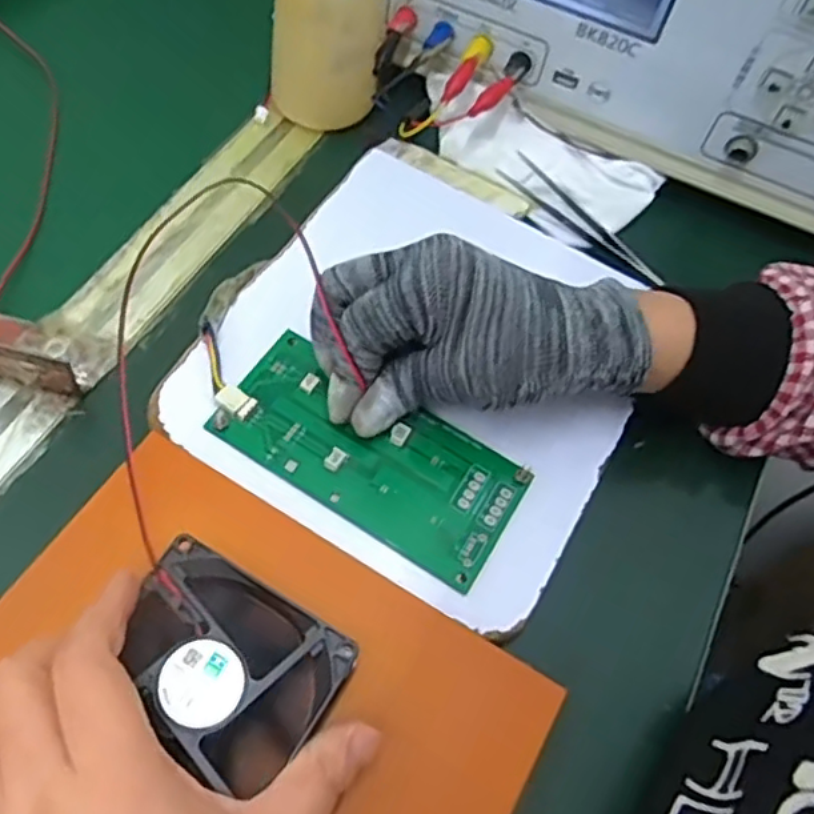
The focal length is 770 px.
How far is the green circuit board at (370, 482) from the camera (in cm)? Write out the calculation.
Endpoints: (247, 375), (500, 537)
Real size ≈ 13.3 cm
Apparent size = √((500 - 247)² + (537 - 375)²) = 300 px
Depth = focal length × real size / apparent size = 770 × 13.3 / 300 = 34.1 cm
